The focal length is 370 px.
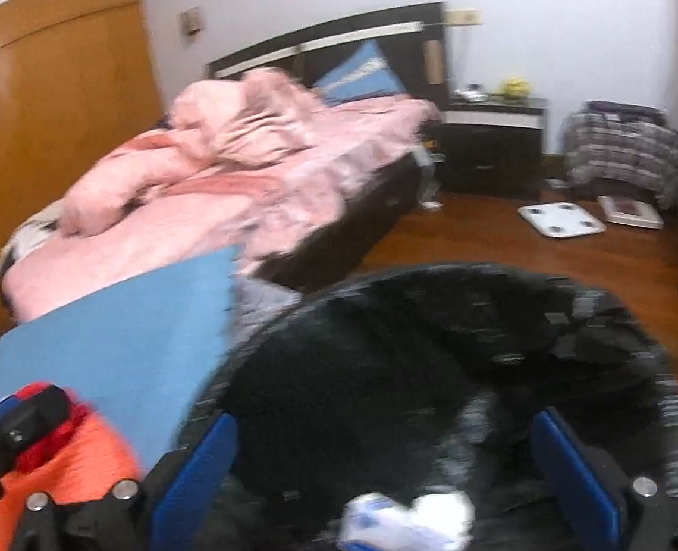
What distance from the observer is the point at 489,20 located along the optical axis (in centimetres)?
148.4

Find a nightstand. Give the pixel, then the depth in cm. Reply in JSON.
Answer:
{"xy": [494, 146], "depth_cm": 153.3}

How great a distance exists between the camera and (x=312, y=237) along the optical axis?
1.097m

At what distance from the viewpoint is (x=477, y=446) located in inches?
12.45

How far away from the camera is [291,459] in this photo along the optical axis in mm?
287

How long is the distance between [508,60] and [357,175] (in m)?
1.159

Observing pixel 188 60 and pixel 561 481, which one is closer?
pixel 561 481

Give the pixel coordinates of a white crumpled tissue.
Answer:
(446,509)

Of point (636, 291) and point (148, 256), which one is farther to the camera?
point (636, 291)

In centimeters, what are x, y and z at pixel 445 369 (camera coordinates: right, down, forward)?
(10.5, 9.3, 34.3)

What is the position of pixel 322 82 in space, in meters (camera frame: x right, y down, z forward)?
(-0.129, -1.151, 1.967)

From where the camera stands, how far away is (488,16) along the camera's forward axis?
1475mm

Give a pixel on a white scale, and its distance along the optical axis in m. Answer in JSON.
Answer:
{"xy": [559, 220], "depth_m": 1.365}

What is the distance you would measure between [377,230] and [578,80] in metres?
1.350

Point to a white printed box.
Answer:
[396,547]

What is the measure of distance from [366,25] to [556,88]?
1.142 metres

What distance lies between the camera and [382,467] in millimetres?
316

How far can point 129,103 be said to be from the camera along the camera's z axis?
113.23 inches

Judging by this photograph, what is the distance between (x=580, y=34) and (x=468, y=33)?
61.5 cm

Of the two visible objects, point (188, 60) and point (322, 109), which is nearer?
point (322, 109)

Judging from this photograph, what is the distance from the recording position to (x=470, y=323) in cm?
32.2

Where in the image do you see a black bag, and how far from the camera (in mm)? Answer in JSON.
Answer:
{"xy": [664, 378], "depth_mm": 151}
